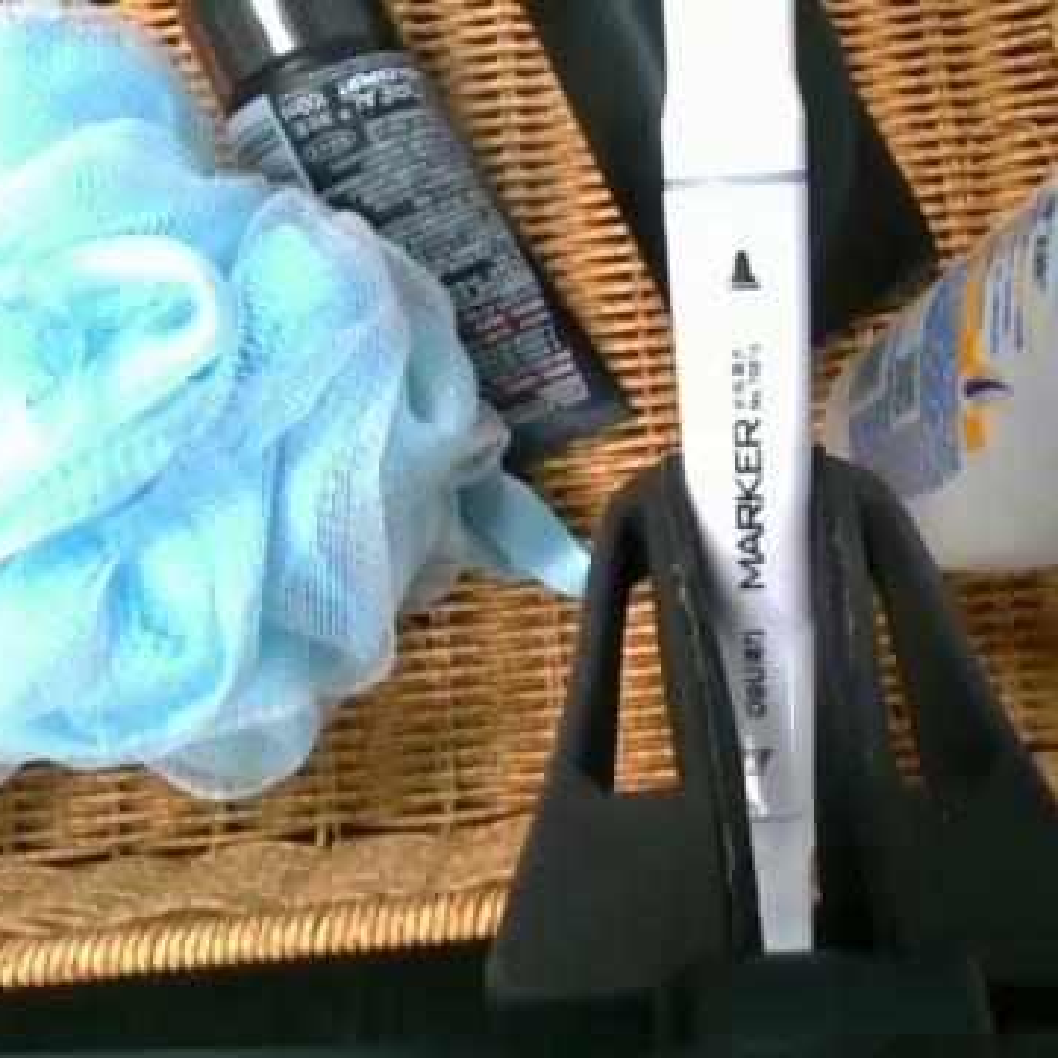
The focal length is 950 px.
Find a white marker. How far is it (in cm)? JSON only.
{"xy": [733, 92], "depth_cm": 9.6}
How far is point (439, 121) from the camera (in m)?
0.222
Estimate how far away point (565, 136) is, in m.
0.258
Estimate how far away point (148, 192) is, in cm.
15.1
